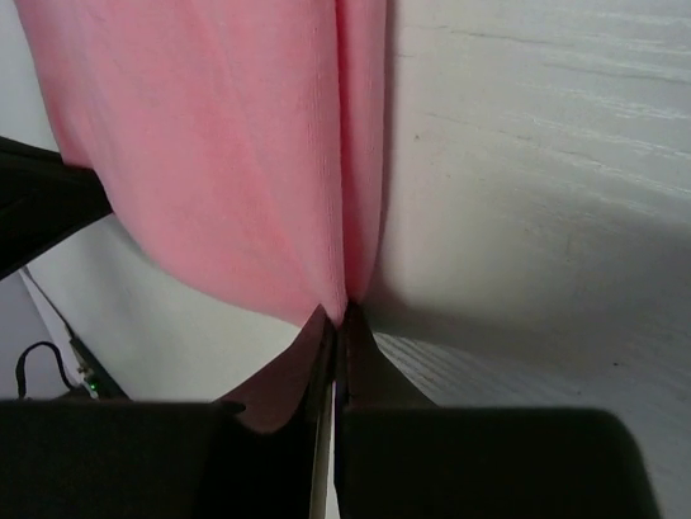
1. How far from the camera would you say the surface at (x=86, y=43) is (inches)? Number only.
7.1
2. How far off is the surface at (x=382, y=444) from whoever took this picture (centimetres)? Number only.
3.2
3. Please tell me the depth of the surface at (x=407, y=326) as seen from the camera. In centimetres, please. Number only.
13.2
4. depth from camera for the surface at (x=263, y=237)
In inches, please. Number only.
6.0
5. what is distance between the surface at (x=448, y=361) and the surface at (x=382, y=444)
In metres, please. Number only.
0.098
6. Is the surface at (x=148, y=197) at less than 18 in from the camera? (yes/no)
Yes.
